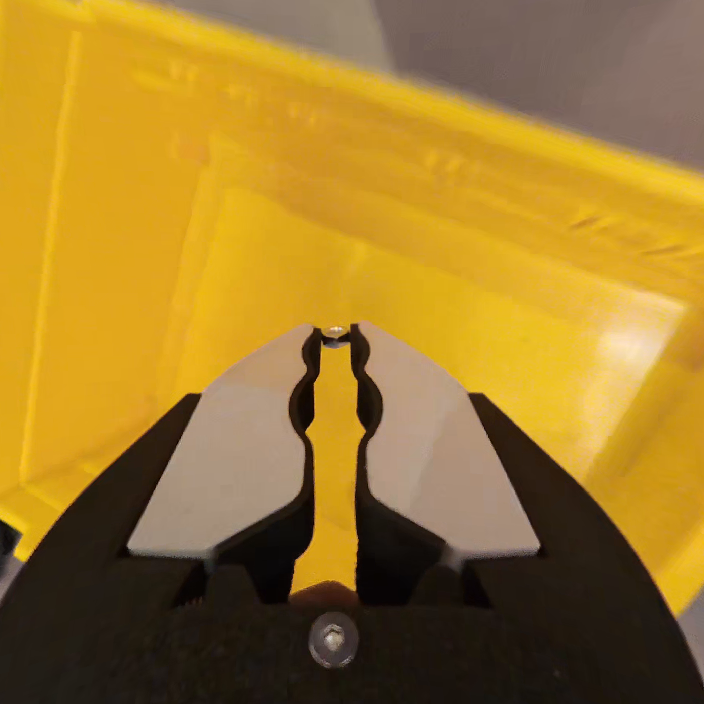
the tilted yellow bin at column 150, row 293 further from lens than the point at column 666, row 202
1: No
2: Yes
2
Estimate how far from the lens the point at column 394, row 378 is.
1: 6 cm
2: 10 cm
2
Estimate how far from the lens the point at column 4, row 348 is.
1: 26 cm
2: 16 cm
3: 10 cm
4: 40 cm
2
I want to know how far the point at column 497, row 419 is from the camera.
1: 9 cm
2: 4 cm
1
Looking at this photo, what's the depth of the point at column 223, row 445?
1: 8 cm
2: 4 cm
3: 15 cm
1
